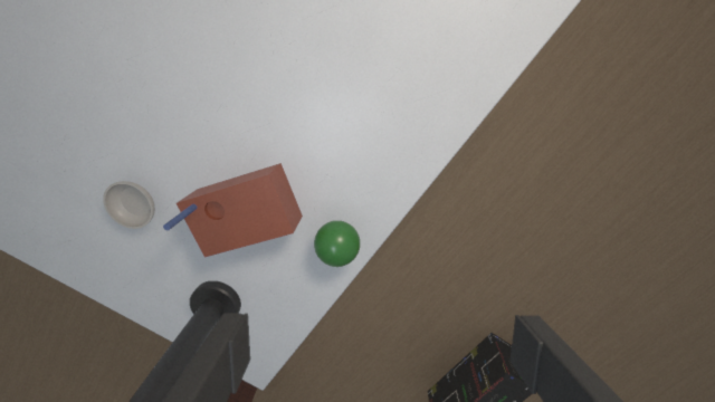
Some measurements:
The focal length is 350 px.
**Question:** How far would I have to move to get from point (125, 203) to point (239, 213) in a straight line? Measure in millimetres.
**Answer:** about 232 mm

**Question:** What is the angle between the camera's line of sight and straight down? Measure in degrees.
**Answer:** about 22°

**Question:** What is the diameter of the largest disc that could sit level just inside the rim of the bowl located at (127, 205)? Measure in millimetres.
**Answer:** about 75 mm

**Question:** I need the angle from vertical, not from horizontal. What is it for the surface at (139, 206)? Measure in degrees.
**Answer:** about 90°

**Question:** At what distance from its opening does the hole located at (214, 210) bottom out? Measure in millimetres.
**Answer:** about 8 mm

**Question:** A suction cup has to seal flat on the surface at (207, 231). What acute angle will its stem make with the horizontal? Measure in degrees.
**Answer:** about 90°

